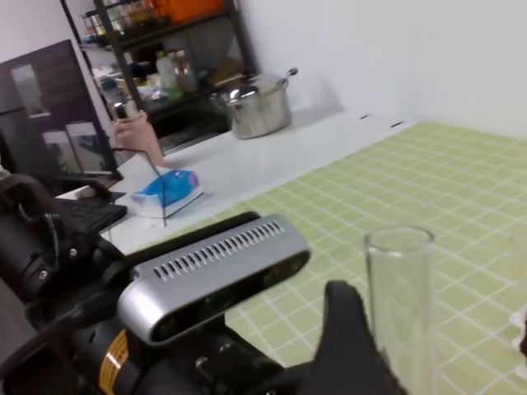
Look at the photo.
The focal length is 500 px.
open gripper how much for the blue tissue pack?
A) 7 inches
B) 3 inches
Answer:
B
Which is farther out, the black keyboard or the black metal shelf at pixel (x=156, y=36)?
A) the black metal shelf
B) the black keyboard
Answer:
A
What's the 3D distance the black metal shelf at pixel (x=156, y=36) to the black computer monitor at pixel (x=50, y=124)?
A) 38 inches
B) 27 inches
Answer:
A
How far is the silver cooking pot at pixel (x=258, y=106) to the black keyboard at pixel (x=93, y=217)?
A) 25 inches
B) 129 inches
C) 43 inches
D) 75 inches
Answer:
A
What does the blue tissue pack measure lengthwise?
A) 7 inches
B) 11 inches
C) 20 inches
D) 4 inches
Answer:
A
